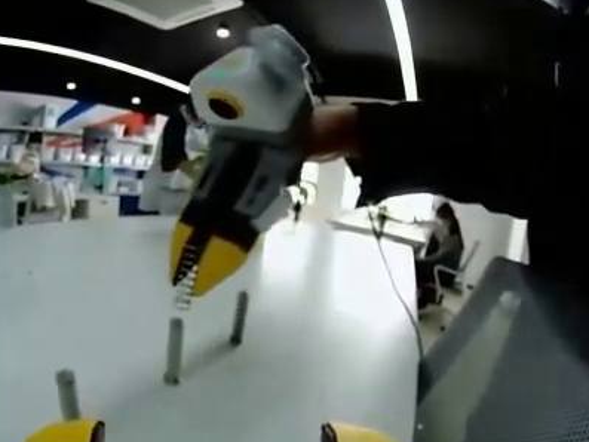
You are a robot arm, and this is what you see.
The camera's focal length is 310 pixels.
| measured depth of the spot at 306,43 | 134.6 inches |
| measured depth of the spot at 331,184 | 187.5 inches |
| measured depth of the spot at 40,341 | 8.6 inches |
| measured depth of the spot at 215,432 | 7.0 inches |
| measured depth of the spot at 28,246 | 21.5 inches |
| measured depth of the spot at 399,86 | 159.0 inches |
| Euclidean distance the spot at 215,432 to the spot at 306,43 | 157.3 inches |
